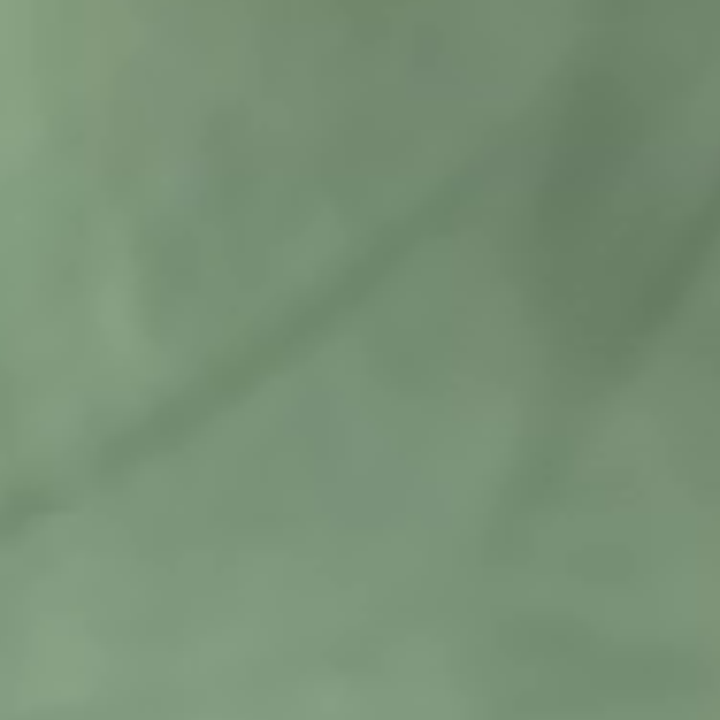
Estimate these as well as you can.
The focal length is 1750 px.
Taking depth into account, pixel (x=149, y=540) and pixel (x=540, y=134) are 10.5 centimetres apart.
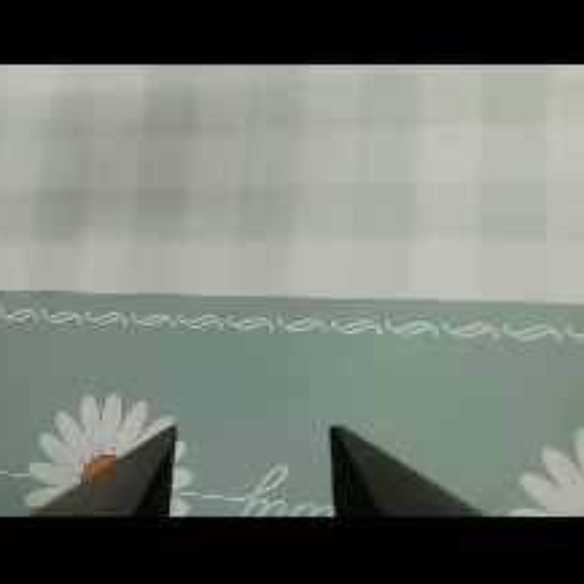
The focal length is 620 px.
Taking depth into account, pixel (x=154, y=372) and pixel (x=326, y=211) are 16.0 centimetres apart.
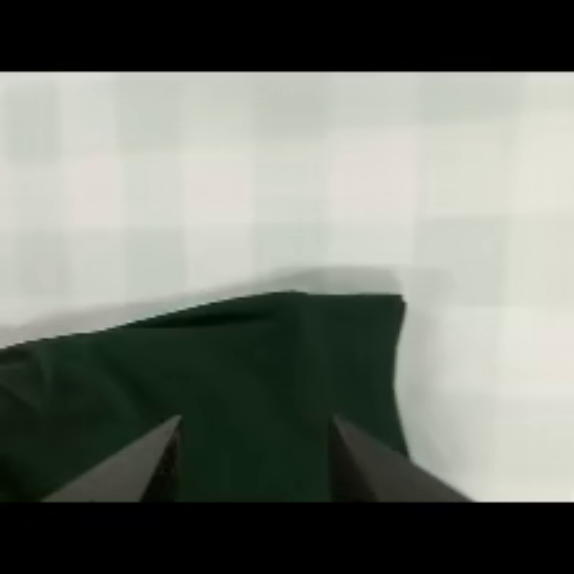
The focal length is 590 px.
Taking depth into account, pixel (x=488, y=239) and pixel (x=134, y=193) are 18.4 centimetres apart.
